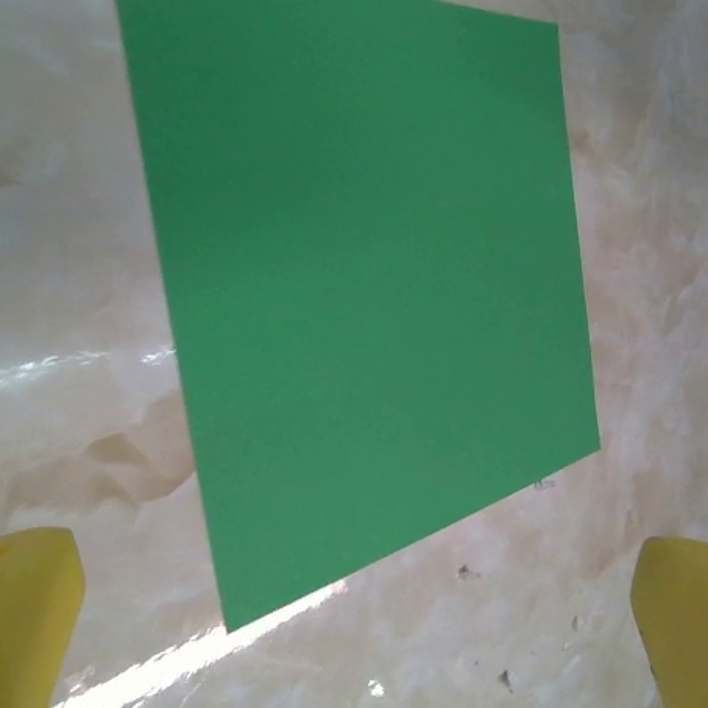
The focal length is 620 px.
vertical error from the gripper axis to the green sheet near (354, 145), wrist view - Up 4.1 centimeters
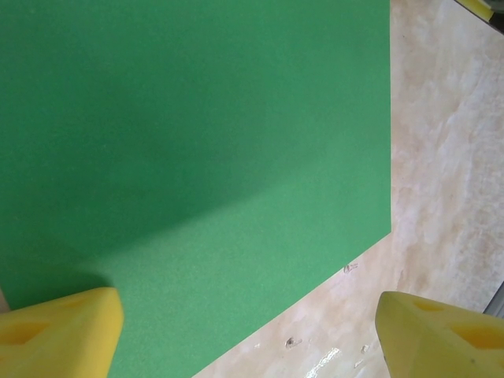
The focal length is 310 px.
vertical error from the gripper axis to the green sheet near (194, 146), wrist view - Up 4.1 centimeters
